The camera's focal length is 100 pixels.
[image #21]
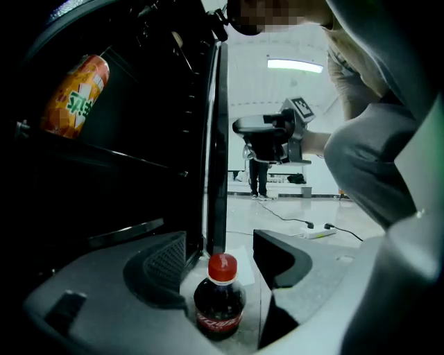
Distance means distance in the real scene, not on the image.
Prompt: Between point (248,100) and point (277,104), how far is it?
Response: 1.04m

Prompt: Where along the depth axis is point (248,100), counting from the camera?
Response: 2.84m

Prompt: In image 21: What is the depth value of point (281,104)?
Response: 2.84m

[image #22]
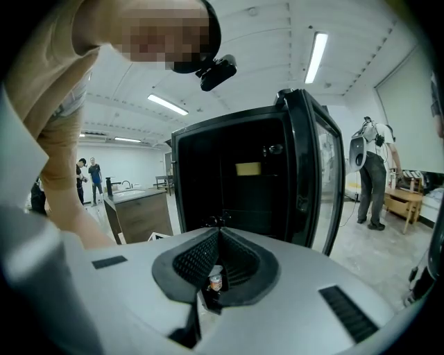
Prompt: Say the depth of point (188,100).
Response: 2.54m

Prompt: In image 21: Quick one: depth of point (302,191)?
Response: 2.57m

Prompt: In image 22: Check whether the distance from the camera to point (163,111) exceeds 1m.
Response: yes

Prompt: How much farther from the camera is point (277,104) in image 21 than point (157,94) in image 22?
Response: 0.85m

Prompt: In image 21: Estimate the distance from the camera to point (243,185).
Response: 2.94m

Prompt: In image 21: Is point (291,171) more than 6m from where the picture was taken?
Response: no

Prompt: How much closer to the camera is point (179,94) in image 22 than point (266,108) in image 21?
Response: 0.76m

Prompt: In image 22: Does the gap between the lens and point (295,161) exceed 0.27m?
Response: no

